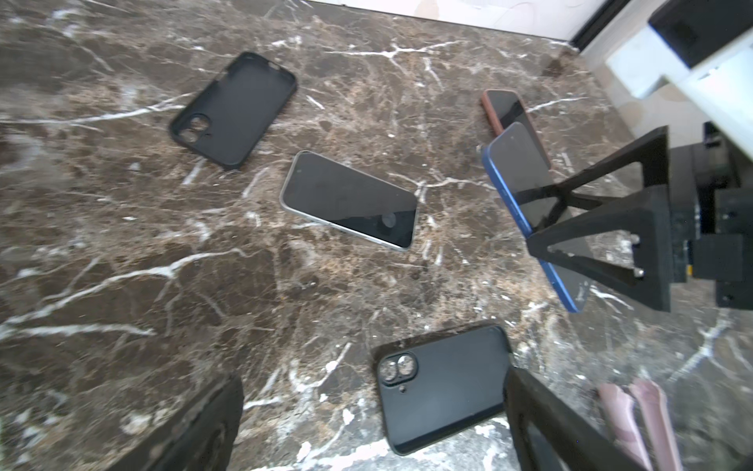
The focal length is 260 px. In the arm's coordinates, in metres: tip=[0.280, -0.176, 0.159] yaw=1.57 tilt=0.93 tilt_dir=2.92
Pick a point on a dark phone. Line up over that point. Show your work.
Dark phone: pixel (330, 193)
Spot straight below the gripper: (321, 377)
Error right in the picture ~ -0.003 m
Error up in the picture ~ 0.163 m
Picture right, in the arm's axes = (cos(yaw), sin(yaw)) = (cos(1.57), sin(1.57)) = (0.001, 1.000)
Picture up, in the arm's axes = (-sin(yaw), cos(yaw)) = (-1.000, 0.001)
Move = error right * picture right + error up * picture up = -0.003 * (0.001, 1.000) + 0.163 * (-1.000, 0.001) = (-0.163, -0.003) m
New position = tip + move = (0.280, -0.176) + (-0.163, -0.003) = (0.117, -0.179) m
Length of the move = sqrt((-0.163)**2 + (-0.003)**2) = 0.163 m
Lined up before moving (within 0.02 m)? 0.163 >= 0.02, so no
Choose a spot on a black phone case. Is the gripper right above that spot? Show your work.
Black phone case: pixel (241, 102)
Spot straight below the gripper: (321, 377)
Error right in the picture ~ -0.109 m
Error up in the picture ~ 0.262 m
Picture right, in the arm's axes = (cos(yaw), sin(yaw)) = (cos(1.57), sin(1.57)) = (0.001, 1.000)
Picture up, in the arm's axes = (-sin(yaw), cos(yaw)) = (-1.000, 0.001)
Move = error right * picture right + error up * picture up = -0.109 * (0.001, 1.000) + 0.262 * (-1.000, 0.001) = (-0.262, -0.109) m
New position = tip + move = (0.280, -0.176) + (-0.262, -0.109) = (0.018, -0.285) m
Length of the move = sqrt((-0.262)**2 + (-0.109)**2) = 0.284 m
Lined up (within 0.02 m)? 0.284 >= 0.02, so no
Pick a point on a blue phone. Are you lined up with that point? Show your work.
Blue phone: pixel (513, 162)
Spot straight below the gripper: (321, 377)
Error right in the picture ~ 0.125 m
Error up in the picture ~ 0.141 m
Picture right, in the arm's axes = (cos(yaw), sin(yaw)) = (cos(1.57), sin(1.57)) = (0.001, 1.000)
Picture up, in the arm's axes = (-sin(yaw), cos(yaw)) = (-1.000, 0.001)
Move = error right * picture right + error up * picture up = 0.125 * (0.001, 1.000) + 0.141 * (-1.000, 0.001) = (-0.141, 0.125) m
New position = tip + move = (0.280, -0.176) + (-0.141, 0.125) = (0.139, -0.051) m
Length of the move = sqrt((-0.141)**2 + 0.125**2) = 0.188 m
Lined up (within 0.02 m)? 0.188 >= 0.02, so no
